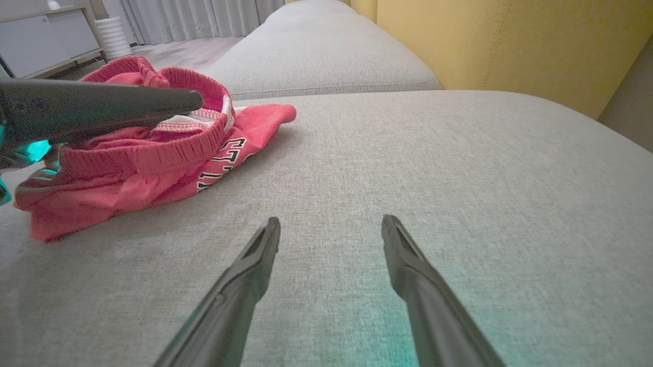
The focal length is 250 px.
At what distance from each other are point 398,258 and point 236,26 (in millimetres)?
3798

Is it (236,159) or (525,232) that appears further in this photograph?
(236,159)

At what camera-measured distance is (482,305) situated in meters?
0.117

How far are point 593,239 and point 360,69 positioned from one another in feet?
1.555

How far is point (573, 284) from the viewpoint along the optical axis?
123 millimetres

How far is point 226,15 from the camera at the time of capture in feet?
9.581

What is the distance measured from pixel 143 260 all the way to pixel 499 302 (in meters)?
0.185

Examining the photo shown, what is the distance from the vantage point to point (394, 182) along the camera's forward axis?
0.587 ft

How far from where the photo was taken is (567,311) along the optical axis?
0.113 meters

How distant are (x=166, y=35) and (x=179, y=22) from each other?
24.0 centimetres

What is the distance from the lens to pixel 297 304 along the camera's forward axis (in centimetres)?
11.9

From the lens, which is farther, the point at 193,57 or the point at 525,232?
the point at 193,57

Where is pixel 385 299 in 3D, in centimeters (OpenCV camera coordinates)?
(2.8, 4.6, 12.0)

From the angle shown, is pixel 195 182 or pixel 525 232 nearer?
pixel 525 232

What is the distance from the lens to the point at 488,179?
0.181 metres

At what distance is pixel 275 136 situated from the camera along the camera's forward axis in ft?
0.755

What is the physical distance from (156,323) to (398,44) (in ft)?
2.602

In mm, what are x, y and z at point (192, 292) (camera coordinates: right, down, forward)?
(-67, 44, 124)

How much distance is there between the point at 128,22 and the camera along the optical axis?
2.886 meters

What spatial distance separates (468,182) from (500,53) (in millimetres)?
399

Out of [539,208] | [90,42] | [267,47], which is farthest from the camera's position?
[90,42]

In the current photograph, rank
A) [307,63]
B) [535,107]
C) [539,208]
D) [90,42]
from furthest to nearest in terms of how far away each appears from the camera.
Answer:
[90,42] → [307,63] → [535,107] → [539,208]

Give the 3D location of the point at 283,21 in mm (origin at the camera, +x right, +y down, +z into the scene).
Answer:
(-175, -745, 1011)
